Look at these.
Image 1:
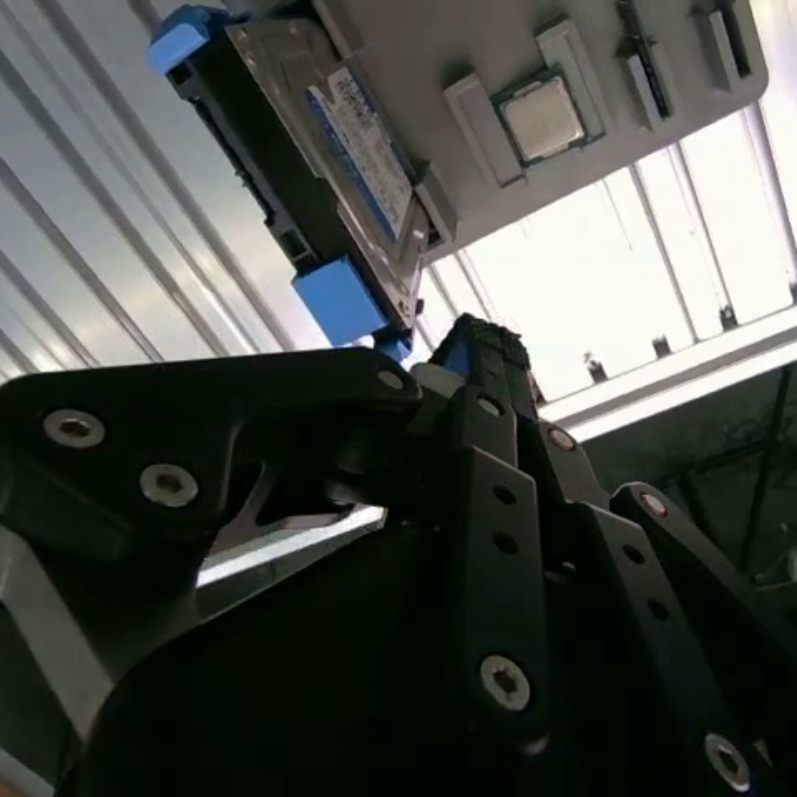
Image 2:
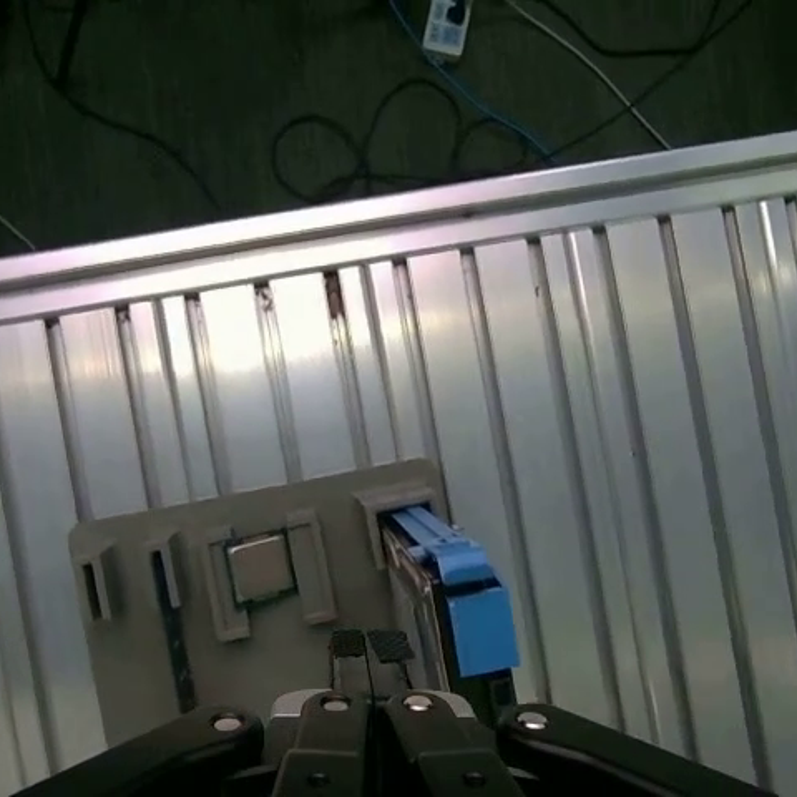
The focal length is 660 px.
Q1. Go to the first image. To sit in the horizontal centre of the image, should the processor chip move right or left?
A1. left

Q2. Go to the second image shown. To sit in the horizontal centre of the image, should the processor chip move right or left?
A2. right

